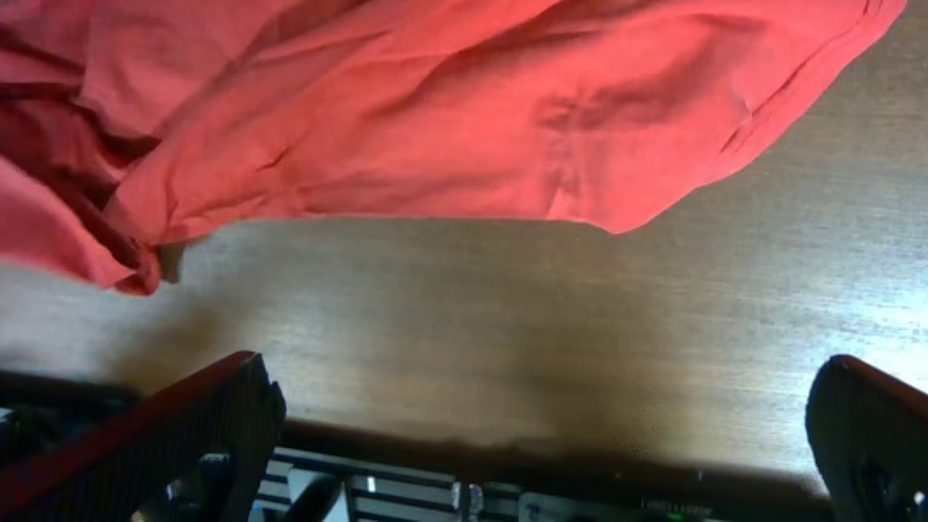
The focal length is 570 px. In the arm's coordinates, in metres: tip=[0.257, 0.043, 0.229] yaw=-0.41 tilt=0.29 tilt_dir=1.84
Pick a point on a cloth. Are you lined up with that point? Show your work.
Cloth: at (517, 62)
Going straight down, the gripper lands at: (618, 208)
Error right in the image: about -0.051 m
Error up in the image: about 0.072 m
Image right, in the arm's axes = (cos(yaw), sin(yaw)) = (cos(-0.41), sin(-0.41)) = (0.917, -0.399)
Image up, in the arm's axes = (-sin(yaw), cos(yaw)) = (0.399, 0.917)
Move = error right * image right + error up * image up = -0.051 * (0.917, -0.399) + 0.072 * (0.399, 0.917) = (-0.018, 0.086) m
Goal = tip + move = (0.257, 0.043) + (-0.018, 0.086) = (0.239, 0.129) m
Distance to move = sqrt((-0.018)^2 + 0.086^2) = 0.088 m
Lined up (within 0.02 m)? 0.088 >= 0.02, so no
